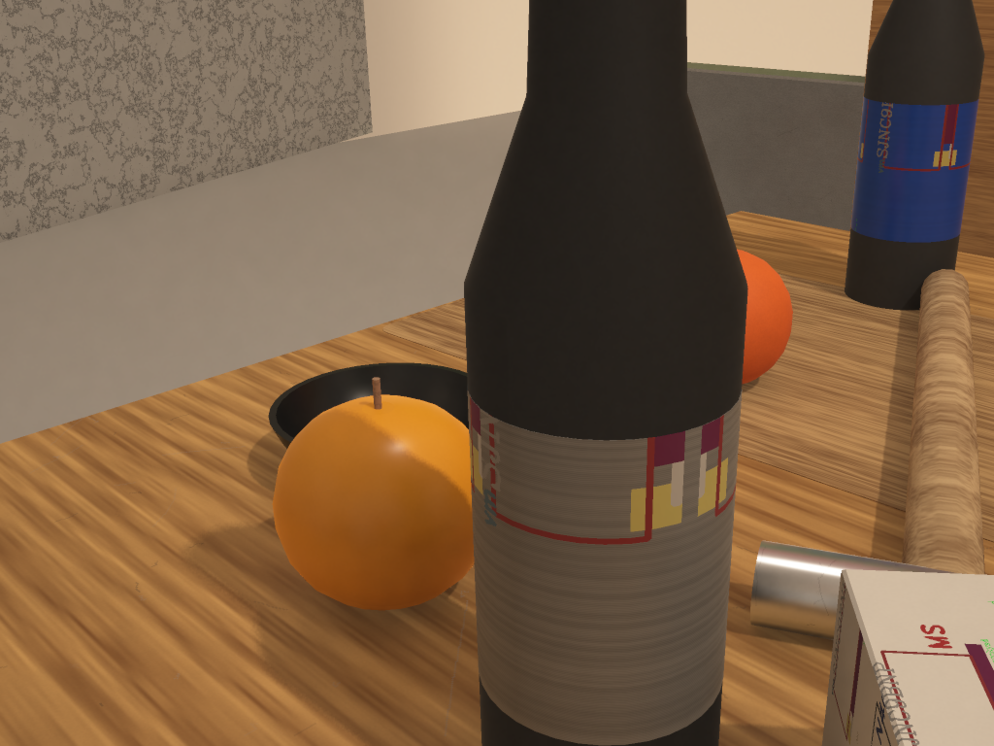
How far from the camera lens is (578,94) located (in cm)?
20.2

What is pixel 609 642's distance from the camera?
0.230 meters

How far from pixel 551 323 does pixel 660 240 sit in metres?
0.026

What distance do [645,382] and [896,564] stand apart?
16.2 centimetres

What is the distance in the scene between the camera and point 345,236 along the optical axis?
3885 millimetres

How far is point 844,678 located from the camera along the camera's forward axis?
24.3 cm

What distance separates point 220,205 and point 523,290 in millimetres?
4373

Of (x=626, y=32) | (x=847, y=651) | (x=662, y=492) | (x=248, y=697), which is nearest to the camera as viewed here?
(x=626, y=32)

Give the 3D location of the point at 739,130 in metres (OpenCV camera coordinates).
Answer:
(0.387, -0.387, 1.734)

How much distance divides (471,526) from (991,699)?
0.556 ft

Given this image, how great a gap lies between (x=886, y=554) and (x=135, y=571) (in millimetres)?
267

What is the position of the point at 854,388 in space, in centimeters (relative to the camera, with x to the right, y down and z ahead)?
(17.1, 0.7, 51.9)

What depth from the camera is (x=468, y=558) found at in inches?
13.57

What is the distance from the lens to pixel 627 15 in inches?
7.74

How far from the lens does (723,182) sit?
178.3 cm

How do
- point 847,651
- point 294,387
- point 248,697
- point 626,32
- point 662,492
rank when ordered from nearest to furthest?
point 626,32 → point 662,492 → point 847,651 → point 248,697 → point 294,387

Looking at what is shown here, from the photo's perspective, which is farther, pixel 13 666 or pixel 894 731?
pixel 13 666

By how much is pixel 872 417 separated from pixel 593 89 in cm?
33.3

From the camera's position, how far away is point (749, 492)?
1.403ft

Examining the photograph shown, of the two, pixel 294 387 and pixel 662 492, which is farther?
pixel 294 387

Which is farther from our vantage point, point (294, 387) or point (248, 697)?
point (294, 387)

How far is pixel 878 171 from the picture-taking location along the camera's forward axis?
602mm

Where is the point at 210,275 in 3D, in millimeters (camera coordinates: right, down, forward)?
(-921, -313, 3483)
